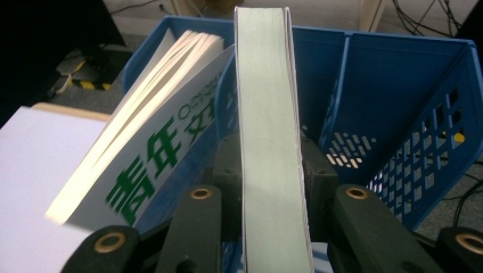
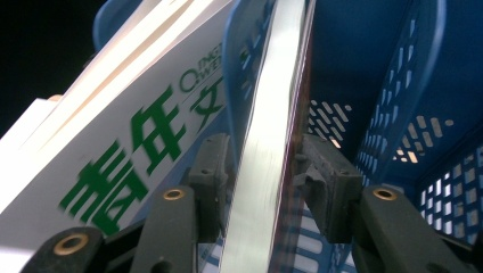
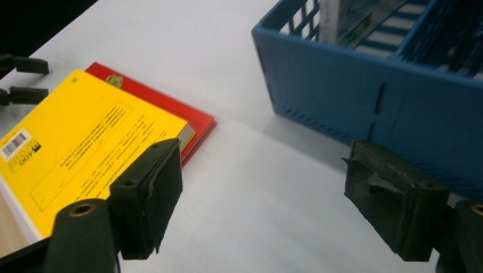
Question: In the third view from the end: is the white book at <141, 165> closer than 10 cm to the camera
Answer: no

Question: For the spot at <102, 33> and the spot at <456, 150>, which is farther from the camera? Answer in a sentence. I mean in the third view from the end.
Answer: For the spot at <102, 33> versus the spot at <456, 150>, the deeper object is the spot at <102, 33>.

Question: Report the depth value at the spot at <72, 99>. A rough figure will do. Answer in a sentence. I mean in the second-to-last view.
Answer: In camera coordinates, the spot at <72, 99> has a depth of 12 cm.

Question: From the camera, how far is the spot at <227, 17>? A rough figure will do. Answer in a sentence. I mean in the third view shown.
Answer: The image puts the spot at <227, 17> at a depth of 34 cm.

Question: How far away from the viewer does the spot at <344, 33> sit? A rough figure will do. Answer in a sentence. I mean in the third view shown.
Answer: The estimated depth of the spot at <344, 33> from the camera is 22 cm.

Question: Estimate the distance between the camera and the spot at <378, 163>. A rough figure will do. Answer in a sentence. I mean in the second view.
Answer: The scene depth at the spot at <378, 163> is 14 cm.

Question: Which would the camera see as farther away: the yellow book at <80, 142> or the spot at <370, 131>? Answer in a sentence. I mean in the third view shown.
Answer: Checking the yellow book at <80, 142> against the spot at <370, 131>, the farther from the camera turns out to be the yellow book at <80, 142>.

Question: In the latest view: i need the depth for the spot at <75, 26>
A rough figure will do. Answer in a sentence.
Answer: The spot at <75, 26> appears at a camera distance of 47 cm.

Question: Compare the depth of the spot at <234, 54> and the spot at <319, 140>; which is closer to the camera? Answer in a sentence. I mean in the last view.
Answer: In the depth comparison of the spot at <234, 54> and the spot at <319, 140>, the closer one is the spot at <319, 140>.

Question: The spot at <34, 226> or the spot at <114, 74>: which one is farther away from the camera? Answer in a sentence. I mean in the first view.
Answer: Between the spot at <34, 226> and the spot at <114, 74>, the one lying at greater depth is the spot at <114, 74>.

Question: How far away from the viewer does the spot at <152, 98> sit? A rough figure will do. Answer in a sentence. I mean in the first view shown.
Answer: The distance between the lens and the spot at <152, 98> is 20 cm.

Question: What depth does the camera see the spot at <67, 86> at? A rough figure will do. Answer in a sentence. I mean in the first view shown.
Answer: Measured from the camera, the spot at <67, 86> is 157 cm away.

